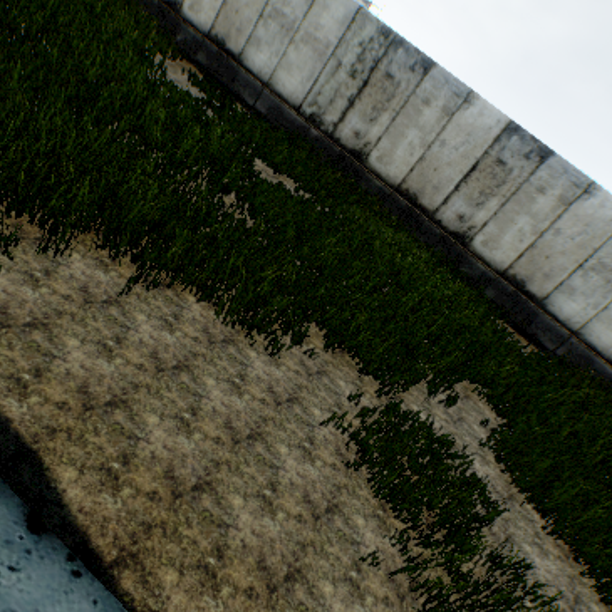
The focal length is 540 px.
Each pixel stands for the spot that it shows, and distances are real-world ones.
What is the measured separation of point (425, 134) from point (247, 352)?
11.2 metres

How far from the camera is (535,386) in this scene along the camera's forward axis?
11682 mm

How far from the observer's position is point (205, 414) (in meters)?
4.86

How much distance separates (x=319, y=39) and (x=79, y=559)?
1563 cm

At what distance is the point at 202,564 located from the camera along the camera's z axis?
3567 millimetres

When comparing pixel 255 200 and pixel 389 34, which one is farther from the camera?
pixel 389 34

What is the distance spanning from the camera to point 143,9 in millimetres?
16681

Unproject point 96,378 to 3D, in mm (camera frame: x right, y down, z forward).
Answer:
(-1799, 619, 4362)

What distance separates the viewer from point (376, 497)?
17.9 feet

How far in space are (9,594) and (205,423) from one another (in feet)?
7.88

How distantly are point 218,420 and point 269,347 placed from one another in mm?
1783

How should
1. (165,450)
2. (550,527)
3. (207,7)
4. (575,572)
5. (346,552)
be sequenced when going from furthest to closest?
(207,7)
(550,527)
(575,572)
(346,552)
(165,450)

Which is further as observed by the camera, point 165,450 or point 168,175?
point 168,175

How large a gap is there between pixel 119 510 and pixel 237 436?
1563 mm

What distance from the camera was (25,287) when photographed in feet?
15.4

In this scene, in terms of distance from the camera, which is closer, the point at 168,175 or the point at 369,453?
the point at 369,453

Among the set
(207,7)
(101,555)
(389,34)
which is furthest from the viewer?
(207,7)

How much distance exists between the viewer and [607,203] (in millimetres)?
14376

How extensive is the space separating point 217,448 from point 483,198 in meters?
12.6

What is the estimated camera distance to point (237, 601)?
351 centimetres

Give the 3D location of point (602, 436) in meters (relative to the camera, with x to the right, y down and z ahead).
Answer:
(5.73, 2.63, 11.04)

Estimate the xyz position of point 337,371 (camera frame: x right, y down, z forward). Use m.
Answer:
(0.39, 0.90, 7.22)

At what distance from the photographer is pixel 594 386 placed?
47.5ft
